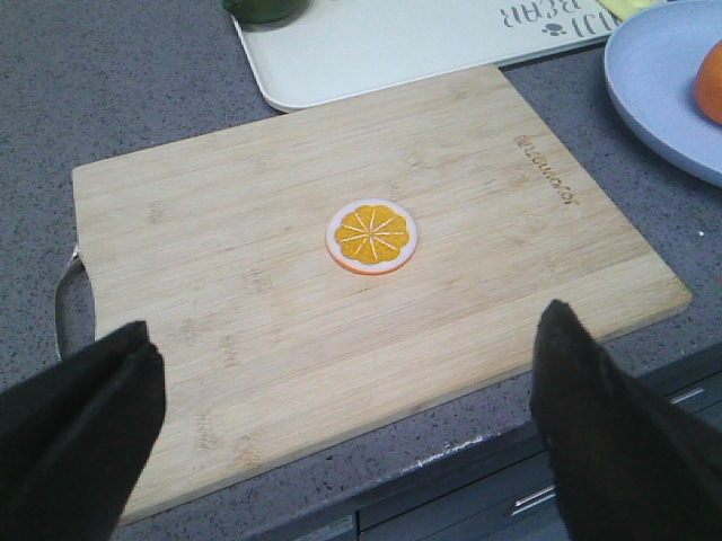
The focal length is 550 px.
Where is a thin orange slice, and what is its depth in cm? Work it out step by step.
Pixel: (372, 237)
Edge pixels: (326, 236), (416, 236)
Size in pixels = 416 - 326 = 90 px
Physical size ≈ 5.6 cm
Distance = focal length × physical size / size in pixels = 550 × 5.6 / 90 = 34.2 cm
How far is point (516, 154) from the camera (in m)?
0.39
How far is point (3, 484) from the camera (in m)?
0.06
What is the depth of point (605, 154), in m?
0.40
